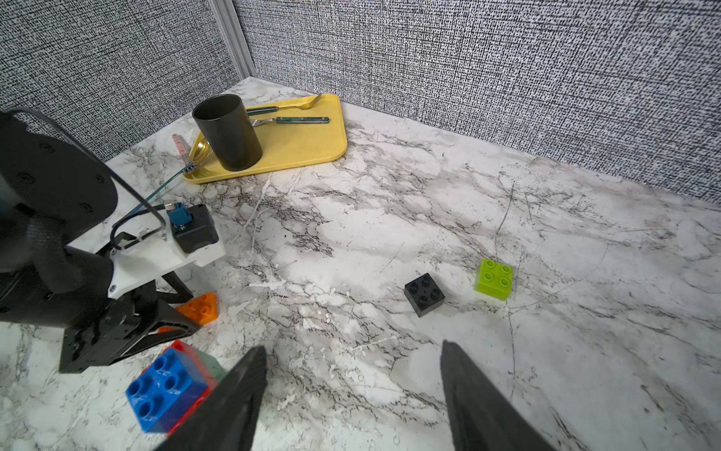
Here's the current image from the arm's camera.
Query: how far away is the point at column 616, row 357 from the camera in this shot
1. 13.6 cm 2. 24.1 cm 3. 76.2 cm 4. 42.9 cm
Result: 2
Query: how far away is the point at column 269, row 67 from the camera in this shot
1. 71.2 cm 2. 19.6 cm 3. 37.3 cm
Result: 1
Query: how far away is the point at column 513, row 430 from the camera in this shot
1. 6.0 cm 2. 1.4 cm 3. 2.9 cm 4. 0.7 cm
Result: 1
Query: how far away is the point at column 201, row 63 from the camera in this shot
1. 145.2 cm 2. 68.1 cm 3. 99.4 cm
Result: 2
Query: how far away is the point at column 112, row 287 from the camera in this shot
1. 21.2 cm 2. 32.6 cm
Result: 1
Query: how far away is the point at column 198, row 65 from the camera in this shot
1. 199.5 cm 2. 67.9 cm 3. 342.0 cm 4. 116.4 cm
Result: 2
